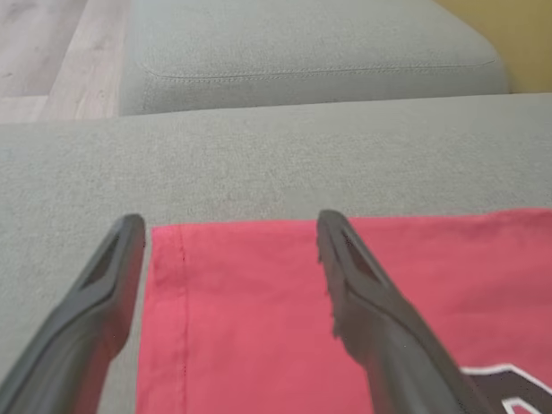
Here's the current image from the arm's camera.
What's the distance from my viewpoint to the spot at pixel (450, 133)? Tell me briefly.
Depth: 39.0 centimetres.
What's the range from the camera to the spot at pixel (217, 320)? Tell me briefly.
22.8 centimetres or so.
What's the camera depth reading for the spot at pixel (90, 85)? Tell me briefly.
The spot at pixel (90, 85) sits about 119.3 centimetres away.
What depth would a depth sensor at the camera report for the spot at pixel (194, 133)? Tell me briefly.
It's roughly 37.8 centimetres from the lens.
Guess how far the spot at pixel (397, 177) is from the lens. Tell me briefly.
Somewhere near 33.0 centimetres.
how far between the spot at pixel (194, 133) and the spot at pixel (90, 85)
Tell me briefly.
~97.7 centimetres
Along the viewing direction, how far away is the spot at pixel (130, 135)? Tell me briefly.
The spot at pixel (130, 135) sits about 37.4 centimetres away.
